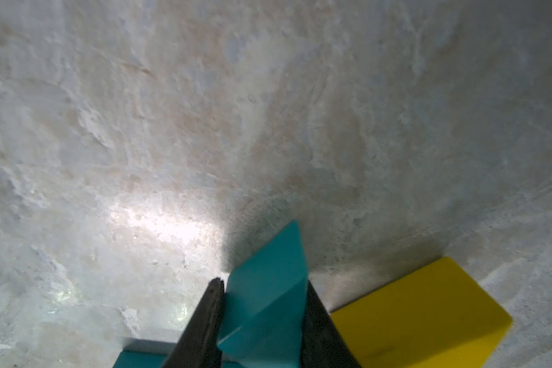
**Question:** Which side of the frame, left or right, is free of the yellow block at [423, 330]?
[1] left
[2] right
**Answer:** [1]

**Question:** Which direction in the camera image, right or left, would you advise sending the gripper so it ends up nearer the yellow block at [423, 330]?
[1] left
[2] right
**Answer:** [2]

